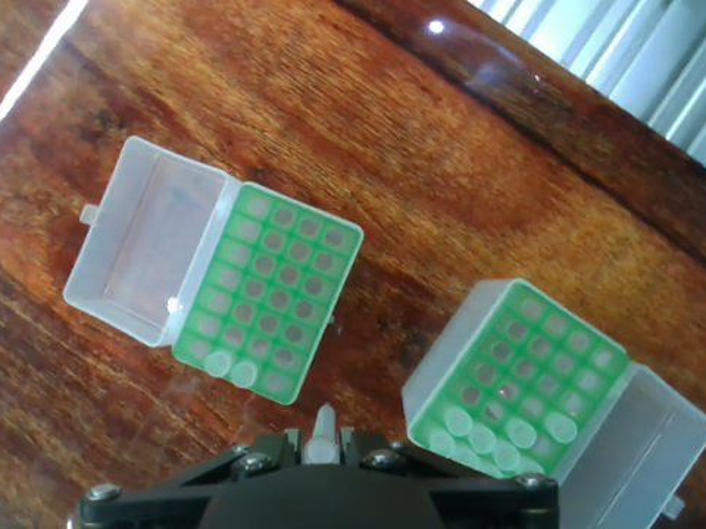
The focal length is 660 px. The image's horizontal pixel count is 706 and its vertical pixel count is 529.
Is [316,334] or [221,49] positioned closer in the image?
[316,334]

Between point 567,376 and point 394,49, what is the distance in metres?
0.298

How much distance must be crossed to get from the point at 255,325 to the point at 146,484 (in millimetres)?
228

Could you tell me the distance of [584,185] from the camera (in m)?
0.554

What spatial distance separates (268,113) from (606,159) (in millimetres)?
282

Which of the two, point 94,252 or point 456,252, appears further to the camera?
point 456,252

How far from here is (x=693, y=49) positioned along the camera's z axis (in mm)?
555

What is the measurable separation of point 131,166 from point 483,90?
0.288m

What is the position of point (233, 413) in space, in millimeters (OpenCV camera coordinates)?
(-101, 125, 556)

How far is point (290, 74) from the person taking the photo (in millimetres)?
552

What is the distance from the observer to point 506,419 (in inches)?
16.50

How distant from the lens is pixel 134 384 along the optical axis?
556 millimetres

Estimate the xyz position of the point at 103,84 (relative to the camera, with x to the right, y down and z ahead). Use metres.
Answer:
(-0.209, -0.151, 0.552)

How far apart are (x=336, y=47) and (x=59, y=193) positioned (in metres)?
0.262

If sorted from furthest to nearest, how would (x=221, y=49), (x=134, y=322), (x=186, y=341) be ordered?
(x=221, y=49)
(x=134, y=322)
(x=186, y=341)

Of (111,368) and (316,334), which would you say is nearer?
(316,334)

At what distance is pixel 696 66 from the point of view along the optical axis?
556mm

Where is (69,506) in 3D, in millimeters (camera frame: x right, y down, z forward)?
(-238, 204, 556)

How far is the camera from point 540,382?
1.385 ft

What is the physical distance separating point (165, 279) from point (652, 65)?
1.413 ft

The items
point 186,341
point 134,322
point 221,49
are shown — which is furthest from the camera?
point 221,49

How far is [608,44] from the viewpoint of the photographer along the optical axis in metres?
0.555

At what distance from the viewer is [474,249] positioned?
0.555 meters
